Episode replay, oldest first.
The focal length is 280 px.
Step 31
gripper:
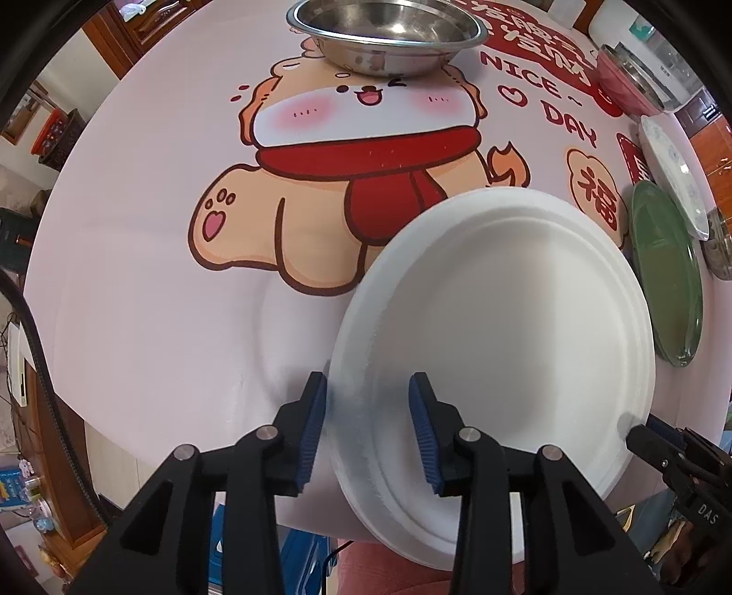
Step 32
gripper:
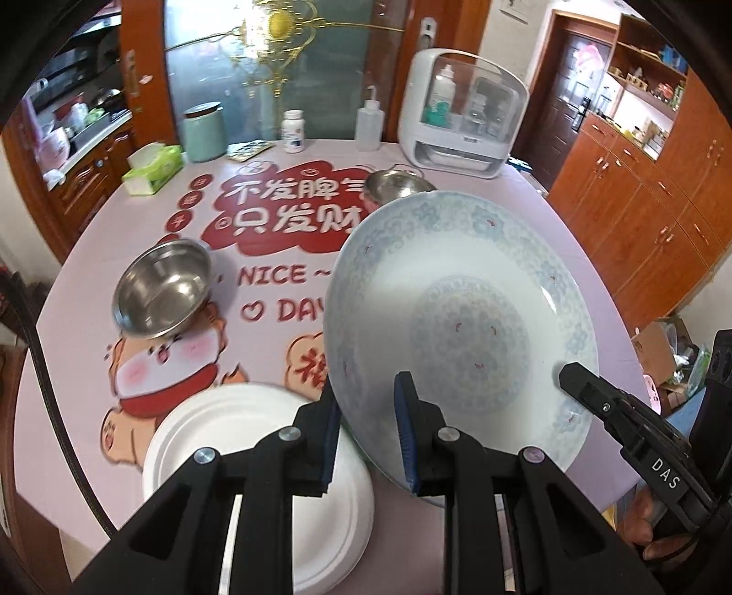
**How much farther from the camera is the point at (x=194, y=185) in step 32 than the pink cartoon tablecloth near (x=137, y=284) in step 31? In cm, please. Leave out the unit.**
34

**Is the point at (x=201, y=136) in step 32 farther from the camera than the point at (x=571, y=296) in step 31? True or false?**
true

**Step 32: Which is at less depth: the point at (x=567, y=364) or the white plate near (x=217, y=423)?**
point at (x=567, y=364)

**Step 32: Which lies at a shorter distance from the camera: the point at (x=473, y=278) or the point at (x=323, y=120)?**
point at (x=473, y=278)

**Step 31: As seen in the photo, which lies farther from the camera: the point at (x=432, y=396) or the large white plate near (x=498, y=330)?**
large white plate near (x=498, y=330)

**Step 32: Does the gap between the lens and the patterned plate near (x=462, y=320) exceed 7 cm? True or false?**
true

